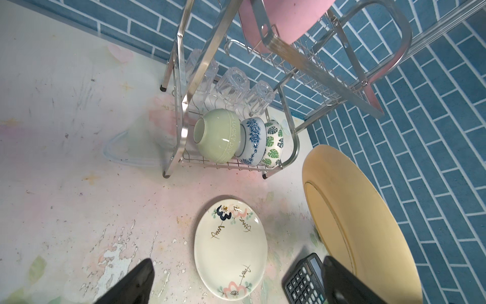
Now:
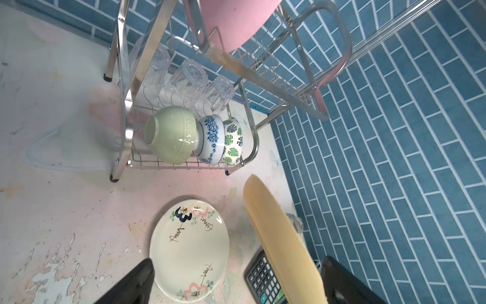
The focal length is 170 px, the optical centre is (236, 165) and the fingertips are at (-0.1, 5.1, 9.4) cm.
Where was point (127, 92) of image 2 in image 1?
[185, 95]
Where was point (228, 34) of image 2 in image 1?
[286, 29]
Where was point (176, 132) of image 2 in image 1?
[222, 132]
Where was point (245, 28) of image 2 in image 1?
[304, 20]
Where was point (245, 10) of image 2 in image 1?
[306, 3]
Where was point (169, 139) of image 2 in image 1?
[215, 139]
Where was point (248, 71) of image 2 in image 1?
[305, 62]
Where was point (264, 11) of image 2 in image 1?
[325, 4]
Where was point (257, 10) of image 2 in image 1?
[318, 2]
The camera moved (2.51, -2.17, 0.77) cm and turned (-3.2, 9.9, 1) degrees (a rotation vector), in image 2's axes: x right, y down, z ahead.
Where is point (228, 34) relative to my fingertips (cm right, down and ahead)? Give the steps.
In image 1: (286, 29)
Lens distortion: small
Without the rotation = (286, 29) rotated by (3.2, -9.9, -1) degrees = (254, 17)
Disparity in x = 254 − 228 = 26 px
Pixels from centre = 254 − 236 = 18 px
Depth = (focal length × move right − pixels from centre × move ahead) ÷ disparity = (170 × 2.51 − 18 × 0.77) ÷ 26 = (426.7 − 13.86) ÷ 26 = 412.84 ÷ 26 = 15.9 cm
Right of the camera ≈ -0.8 cm
Down from the camera ≈ -11.4 cm
From the fingertips = (right, down, depth) − fingertips = (-0.8, -11.4, 15.9) − (-0.1, 5.1, 9.4) = (-0.7, -16.5, 6.5) cm
Between the fingers? no
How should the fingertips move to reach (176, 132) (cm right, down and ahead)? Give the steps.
In image 1: (222, 132)
Lens distortion: small
Without the rotation = (222, 132) rotated by (3.2, -9.9, -1) degrees = (191, 121)
Disparity in x = 191 − 176 = 15 px
Pixels from centre = 191 − 236 = -45 px
Depth = (focal length × move right − pixels from centre × move ahead) ÷ disparity = (170 × 2.51 − (-45) × 0.77) ÷ 15 = (426.7 − (-34.65)) ÷ 15 = 461.35 ÷ 15 = 30.8 cm
Right of the camera ≈ -10.9 cm
Down from the camera ≈ -5.7 cm
From the fingertips = (right, down, depth) − fingertips = (-10.9, -5.7, 30.8) − (-0.1, 5.1, 9.4) = (-10.8, -10.8, 21.4) cm
Between the fingers? no
